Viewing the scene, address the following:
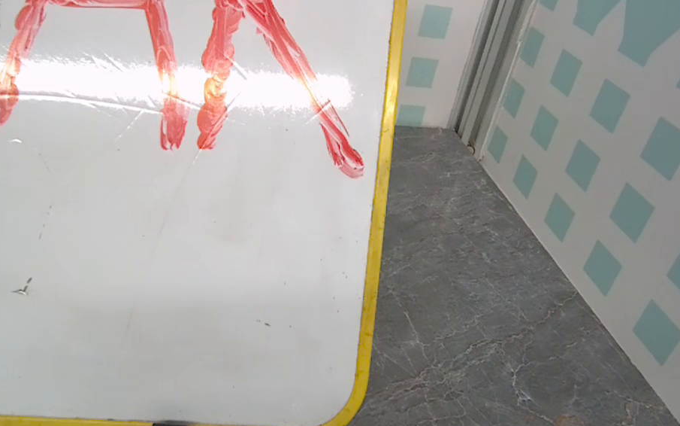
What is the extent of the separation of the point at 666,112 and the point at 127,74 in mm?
327

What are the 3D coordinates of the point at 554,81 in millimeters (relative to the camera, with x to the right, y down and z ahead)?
(186, -107, 437)

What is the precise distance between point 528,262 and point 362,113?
8.46 inches

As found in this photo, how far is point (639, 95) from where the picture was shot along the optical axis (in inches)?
13.86

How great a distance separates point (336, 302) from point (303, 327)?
0.017 meters

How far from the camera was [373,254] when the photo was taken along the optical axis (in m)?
0.222

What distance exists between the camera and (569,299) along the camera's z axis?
352 mm

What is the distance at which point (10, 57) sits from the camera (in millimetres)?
194

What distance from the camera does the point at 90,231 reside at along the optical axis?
0.201 meters

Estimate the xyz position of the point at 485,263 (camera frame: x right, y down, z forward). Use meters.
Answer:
(0.104, 0.033, 0.365)

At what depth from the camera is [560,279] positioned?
368mm

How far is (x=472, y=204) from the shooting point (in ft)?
1.398

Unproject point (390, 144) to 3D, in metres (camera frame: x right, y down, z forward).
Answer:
(0.022, -0.029, 0.224)

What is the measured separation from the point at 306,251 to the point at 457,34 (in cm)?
38.9

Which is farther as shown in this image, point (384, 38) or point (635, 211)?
point (635, 211)

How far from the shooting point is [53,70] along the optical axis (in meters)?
0.197

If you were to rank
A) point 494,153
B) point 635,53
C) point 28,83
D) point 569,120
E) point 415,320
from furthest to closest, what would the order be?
1. point 494,153
2. point 569,120
3. point 635,53
4. point 415,320
5. point 28,83

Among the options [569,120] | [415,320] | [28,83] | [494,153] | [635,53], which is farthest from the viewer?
[494,153]

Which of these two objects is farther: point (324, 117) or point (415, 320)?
point (415, 320)

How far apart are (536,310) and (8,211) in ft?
0.982

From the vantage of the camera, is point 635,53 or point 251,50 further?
point 635,53

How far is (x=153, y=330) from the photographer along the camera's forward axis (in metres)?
0.206

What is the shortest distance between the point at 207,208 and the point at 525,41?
0.381m
